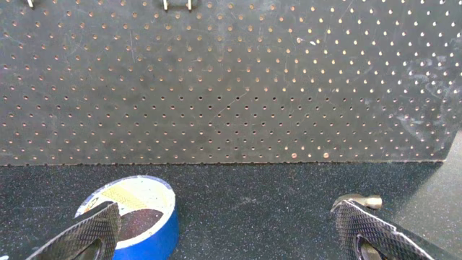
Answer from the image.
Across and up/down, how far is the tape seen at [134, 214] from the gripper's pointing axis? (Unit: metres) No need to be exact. 0.12 m left / 0.14 m down.
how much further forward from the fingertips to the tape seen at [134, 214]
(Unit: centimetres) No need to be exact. Roughly 12 cm.
